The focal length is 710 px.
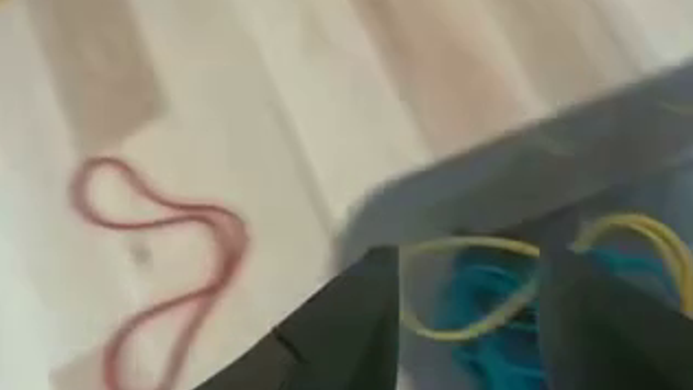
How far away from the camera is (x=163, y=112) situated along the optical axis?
0.990ft

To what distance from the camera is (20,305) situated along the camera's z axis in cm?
31.1

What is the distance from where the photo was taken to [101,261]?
0.986 ft

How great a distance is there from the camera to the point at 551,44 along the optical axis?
0.252m

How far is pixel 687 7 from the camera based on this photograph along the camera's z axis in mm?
237

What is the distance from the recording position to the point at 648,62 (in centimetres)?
23.9

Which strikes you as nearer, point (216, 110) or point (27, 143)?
point (216, 110)

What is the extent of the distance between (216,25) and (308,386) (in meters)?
0.256

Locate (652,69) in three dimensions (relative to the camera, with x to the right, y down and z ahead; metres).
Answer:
(0.107, -0.044, 0.239)

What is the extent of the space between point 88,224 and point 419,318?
5.86 inches

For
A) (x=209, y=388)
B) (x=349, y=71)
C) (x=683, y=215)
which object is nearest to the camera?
(x=209, y=388)

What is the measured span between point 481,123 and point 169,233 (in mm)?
131

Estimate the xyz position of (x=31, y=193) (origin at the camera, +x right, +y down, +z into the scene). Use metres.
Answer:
(-0.135, -0.001, 0.318)

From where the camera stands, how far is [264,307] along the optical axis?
0.274 m

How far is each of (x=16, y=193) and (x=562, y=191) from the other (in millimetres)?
232

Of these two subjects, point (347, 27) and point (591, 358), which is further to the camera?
point (347, 27)

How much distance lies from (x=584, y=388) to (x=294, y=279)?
193 millimetres

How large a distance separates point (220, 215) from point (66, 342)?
83 millimetres

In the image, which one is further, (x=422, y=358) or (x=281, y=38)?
(x=281, y=38)

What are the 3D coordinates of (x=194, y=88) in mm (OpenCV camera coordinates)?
(-63, -44, 299)

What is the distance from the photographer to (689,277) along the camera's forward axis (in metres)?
0.222

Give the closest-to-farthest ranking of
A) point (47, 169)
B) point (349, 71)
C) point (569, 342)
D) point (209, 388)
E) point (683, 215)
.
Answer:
point (209, 388)
point (569, 342)
point (683, 215)
point (349, 71)
point (47, 169)

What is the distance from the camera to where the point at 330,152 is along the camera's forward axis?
10.80 inches
